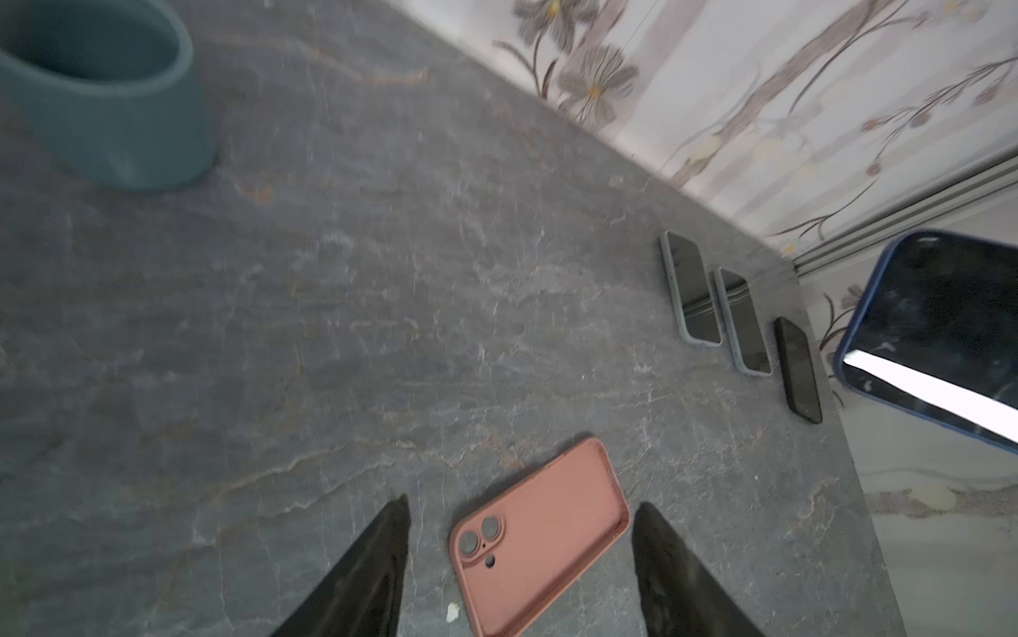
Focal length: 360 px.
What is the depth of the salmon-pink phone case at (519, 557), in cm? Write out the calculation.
Actual size ~ 15.3 cm
Opposite edges: (463, 595), (621, 490)
Apparent size = sqrt((621 - 463)**2 + (595 - 490)**2) = 190 px
Depth = focal length * actual size / apparent size = 360 * 15.3 / 190 = 29.0 cm
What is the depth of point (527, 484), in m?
0.275
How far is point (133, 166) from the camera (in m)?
0.196
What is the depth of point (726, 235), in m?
0.607
